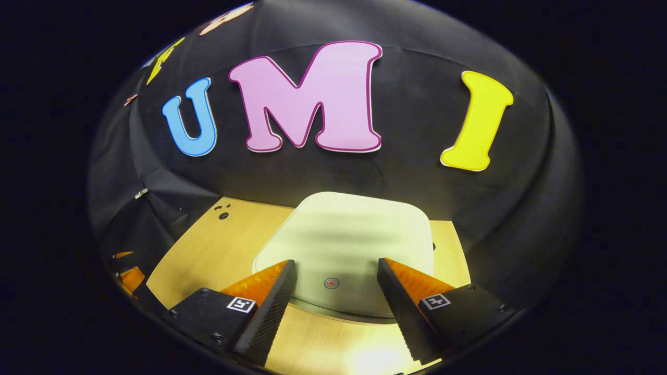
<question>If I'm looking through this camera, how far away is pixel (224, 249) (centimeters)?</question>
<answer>Depth: 47.4 cm.</answer>
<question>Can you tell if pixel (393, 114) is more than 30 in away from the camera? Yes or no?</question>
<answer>no</answer>
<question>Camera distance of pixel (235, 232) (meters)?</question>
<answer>It's about 0.554 m away.</answer>
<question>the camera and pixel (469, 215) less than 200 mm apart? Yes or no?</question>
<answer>no</answer>
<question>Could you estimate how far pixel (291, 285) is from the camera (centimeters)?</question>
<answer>Close to 12.0 cm.</answer>
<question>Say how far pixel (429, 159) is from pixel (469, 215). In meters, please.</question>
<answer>~0.342 m</answer>
